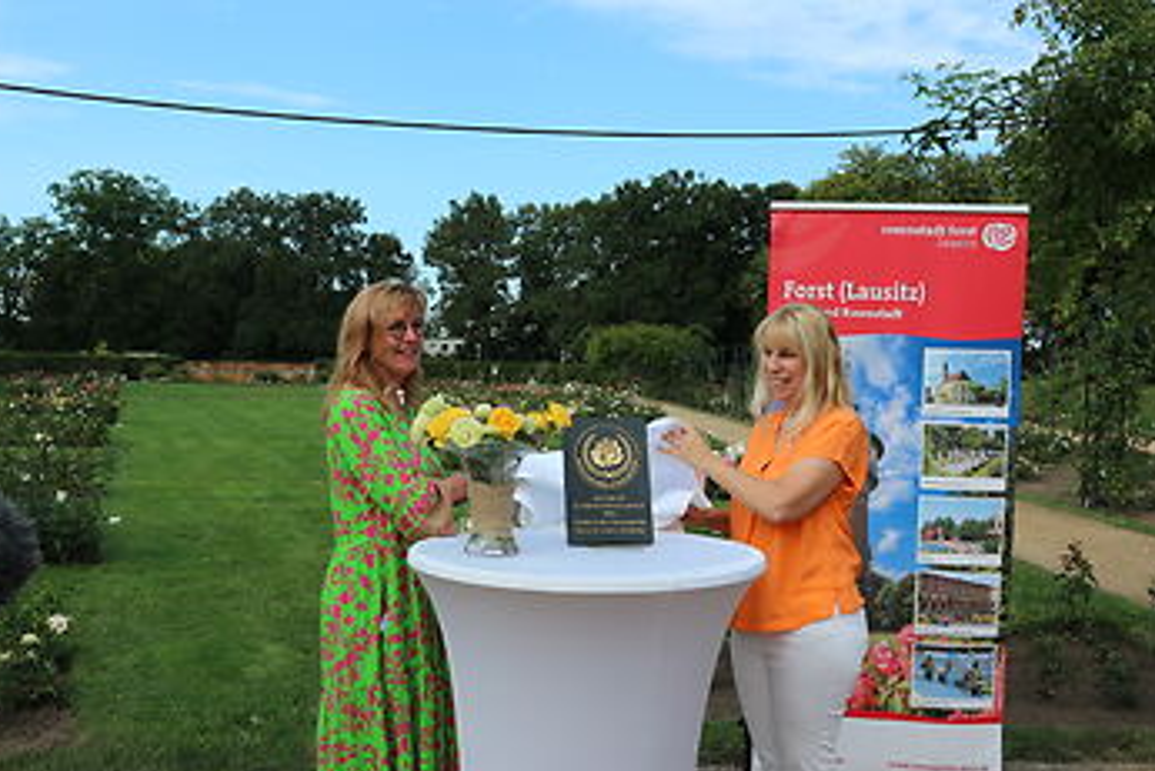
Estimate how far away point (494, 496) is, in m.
2.83
